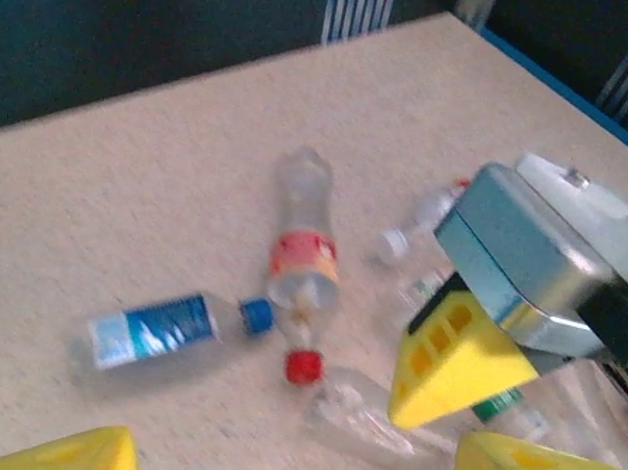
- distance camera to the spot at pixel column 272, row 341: 48.0cm.
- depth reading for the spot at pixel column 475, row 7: 89.1cm.
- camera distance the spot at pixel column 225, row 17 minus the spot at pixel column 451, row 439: 23.0cm.
